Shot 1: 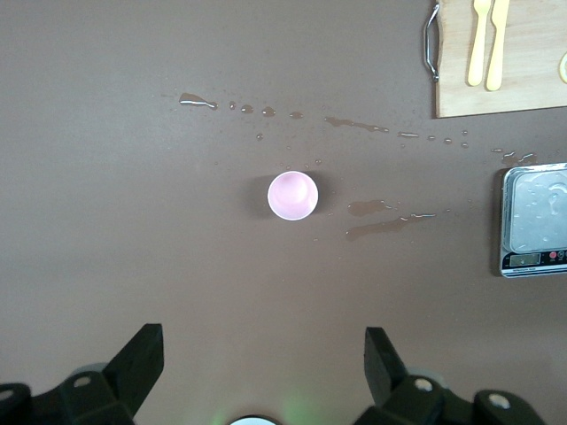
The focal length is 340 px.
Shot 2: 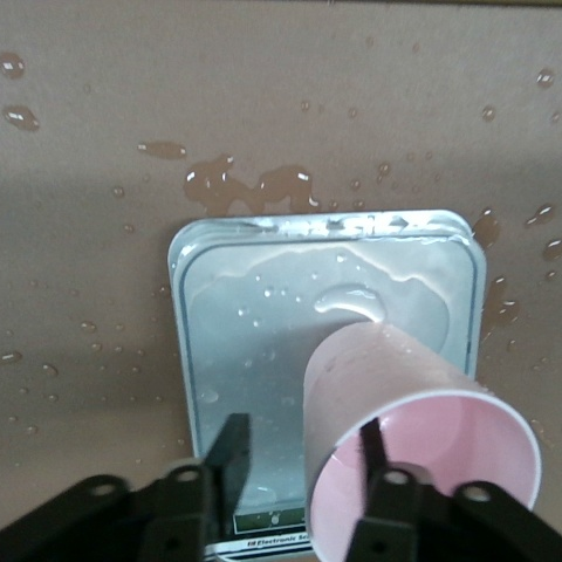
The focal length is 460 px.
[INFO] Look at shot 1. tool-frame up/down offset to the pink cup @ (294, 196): up 2.3 inches
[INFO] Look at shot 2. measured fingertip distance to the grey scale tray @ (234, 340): 2.5 inches
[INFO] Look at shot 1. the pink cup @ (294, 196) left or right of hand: right
